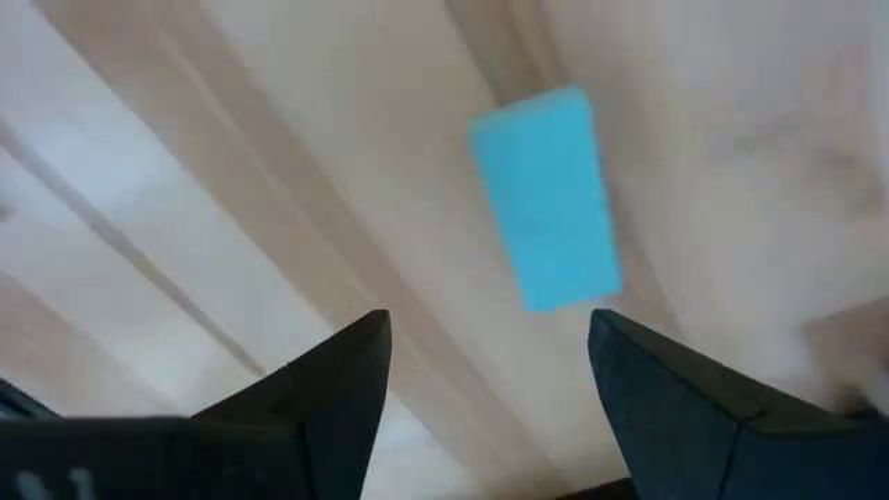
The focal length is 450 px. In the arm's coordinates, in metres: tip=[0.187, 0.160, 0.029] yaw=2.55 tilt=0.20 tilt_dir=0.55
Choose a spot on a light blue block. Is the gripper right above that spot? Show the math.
Light blue block: at (546, 217)
Where the gripper would land: (493, 242)
Gap right in the picture ≈ 0.014 m
Gap up in the picture ≈ 0.019 m
Picture right, in the arm's axes = (cos(yaw), sin(yaw)) = (cos(2.55), sin(2.55)) = (-0.830, 0.558)
Picture up, in the arm's axes = (-sin(yaw), cos(yaw)) = (-0.558, -0.830)
Move = gap right · picture right + gap up · picture up = 0.014 · (-0.830, 0.558) + 0.019 · (-0.558, -0.830) = (-0.022, -0.008) m
Target = tip + move = (0.187, 0.160) + (-0.022, -0.008) = (0.165, 0.152) m
Distance to move = √((-0.022)² + (-0.008)²) = 0.023 m
Lined up (within 0.02 m)? 0.023 ≥ 0.02, so no
